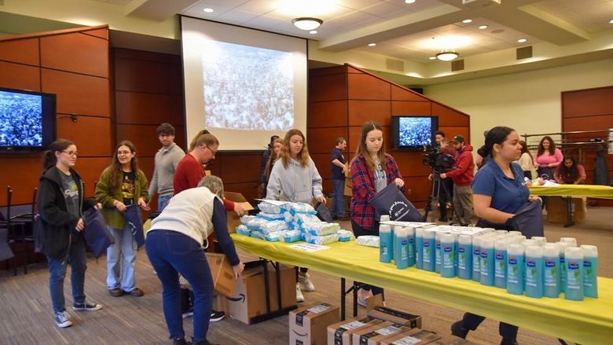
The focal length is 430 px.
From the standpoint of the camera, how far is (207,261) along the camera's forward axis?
2.43m

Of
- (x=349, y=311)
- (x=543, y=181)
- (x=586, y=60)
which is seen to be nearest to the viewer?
(x=349, y=311)

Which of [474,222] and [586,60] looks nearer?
[474,222]

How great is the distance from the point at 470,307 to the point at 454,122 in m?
9.25

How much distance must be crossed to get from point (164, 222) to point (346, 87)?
7.05 m

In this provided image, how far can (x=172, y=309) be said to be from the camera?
255 cm

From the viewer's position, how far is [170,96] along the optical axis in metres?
7.92

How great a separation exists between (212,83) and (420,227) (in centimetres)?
573

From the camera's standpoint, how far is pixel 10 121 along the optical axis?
4.90 m

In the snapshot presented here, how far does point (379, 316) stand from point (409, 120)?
24.6 ft

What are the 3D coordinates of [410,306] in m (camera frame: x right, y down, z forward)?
(0.86, 1.10, 3.53)

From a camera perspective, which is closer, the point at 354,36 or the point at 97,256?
the point at 97,256

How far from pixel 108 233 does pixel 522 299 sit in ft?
9.62

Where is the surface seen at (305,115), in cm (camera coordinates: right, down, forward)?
(-2, -112, 833)

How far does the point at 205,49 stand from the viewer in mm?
6988

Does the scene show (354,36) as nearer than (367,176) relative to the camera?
No

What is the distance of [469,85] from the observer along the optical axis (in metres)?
11.6

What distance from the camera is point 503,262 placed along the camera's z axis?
1.63m

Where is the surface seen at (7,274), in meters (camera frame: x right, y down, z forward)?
(-3.36, 1.15, 4.79)

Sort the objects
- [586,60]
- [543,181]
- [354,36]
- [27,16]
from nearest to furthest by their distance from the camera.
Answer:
[27,16], [543,181], [354,36], [586,60]

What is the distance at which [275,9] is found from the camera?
6.69 m

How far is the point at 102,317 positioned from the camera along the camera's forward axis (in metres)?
3.40

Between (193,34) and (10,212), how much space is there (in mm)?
3703
